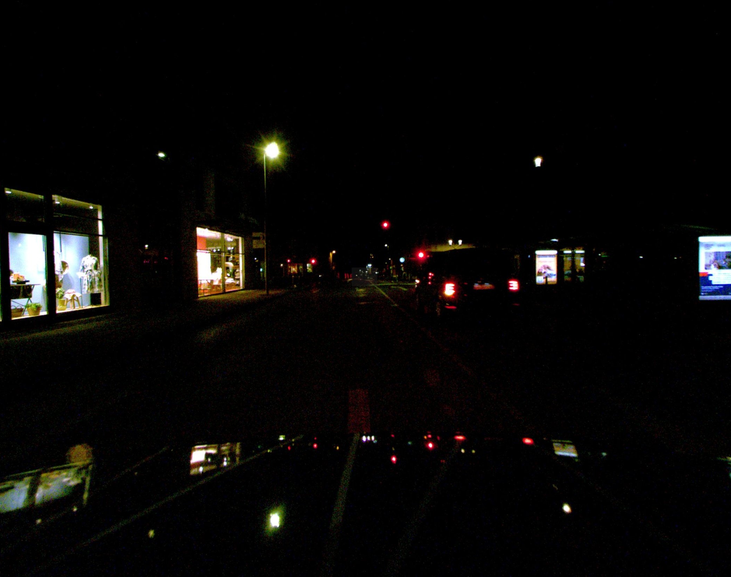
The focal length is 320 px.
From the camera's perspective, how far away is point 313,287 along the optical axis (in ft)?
90.5

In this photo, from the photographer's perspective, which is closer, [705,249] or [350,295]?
[705,249]

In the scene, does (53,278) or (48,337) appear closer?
(48,337)

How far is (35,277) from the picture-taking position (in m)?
8.61

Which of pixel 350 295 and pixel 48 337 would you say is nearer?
pixel 48 337

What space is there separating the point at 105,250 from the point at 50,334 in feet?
11.0

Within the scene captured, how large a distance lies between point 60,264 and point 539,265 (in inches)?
817

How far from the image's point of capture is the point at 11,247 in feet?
26.2

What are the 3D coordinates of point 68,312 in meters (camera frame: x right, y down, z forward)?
(-8.93, 0.72, 9.38)

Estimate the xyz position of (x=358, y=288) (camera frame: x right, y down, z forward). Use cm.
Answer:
(-58, -7, 2558)

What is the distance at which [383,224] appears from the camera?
110 ft

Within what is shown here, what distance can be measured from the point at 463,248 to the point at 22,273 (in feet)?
120

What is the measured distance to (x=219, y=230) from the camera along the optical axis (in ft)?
57.5

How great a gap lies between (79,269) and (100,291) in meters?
0.87

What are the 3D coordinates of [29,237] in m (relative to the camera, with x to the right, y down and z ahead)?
(-8.38, -1.28, 7.65)

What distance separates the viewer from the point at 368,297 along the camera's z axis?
17.8 m

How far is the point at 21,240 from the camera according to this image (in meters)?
8.18

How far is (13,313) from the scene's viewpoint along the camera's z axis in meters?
7.94

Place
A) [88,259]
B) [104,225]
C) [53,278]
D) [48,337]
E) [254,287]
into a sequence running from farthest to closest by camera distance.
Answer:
[254,287], [88,259], [104,225], [53,278], [48,337]

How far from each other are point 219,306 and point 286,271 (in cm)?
4032

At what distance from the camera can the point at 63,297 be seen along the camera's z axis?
8923 millimetres

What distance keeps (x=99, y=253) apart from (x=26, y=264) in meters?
2.60

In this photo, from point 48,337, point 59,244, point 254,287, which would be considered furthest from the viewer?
point 254,287
